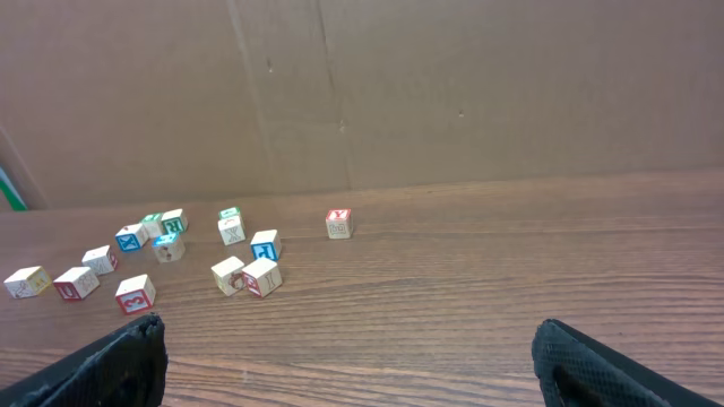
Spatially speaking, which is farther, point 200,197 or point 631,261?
point 200,197

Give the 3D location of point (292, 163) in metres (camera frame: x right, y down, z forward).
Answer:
(-0.120, -0.070, 0.666)

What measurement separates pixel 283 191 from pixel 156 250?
0.248 meters

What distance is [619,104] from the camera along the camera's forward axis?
0.525 m

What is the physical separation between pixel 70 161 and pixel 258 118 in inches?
19.65

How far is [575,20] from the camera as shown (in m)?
0.490

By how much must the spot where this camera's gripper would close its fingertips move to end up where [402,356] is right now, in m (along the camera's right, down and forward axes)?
(0.037, 0.098, 0.219)

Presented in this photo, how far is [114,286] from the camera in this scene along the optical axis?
0.486 m

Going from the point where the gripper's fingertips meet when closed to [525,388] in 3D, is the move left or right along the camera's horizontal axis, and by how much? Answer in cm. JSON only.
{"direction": "right", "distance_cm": 12.4}

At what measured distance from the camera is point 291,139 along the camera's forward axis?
0.645m

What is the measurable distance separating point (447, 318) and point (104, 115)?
29.66 inches

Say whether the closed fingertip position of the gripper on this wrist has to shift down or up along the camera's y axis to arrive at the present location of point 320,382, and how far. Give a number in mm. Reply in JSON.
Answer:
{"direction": "down", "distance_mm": 115}

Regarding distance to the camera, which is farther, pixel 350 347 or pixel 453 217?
pixel 453 217

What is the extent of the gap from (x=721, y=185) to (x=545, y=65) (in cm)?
27.9

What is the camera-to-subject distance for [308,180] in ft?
2.214

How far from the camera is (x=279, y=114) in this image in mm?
629

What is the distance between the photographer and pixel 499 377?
0.282 metres

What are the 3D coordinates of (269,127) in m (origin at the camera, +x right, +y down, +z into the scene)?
(-0.156, -0.131, 0.644)

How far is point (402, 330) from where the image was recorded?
341 millimetres

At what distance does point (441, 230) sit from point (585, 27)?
1.101 feet

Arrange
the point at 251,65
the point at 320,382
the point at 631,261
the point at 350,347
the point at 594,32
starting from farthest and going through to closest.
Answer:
the point at 251,65 > the point at 594,32 > the point at 631,261 > the point at 350,347 > the point at 320,382

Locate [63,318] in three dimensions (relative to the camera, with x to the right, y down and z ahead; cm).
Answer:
(-35.7, 14.1, 44.0)

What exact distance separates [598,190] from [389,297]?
14.14 inches

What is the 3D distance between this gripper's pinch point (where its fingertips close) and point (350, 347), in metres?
0.257

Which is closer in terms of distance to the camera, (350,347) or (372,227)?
(350,347)

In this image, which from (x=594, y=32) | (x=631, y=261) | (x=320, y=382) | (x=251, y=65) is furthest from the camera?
(x=251, y=65)

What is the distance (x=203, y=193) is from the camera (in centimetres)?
74.7
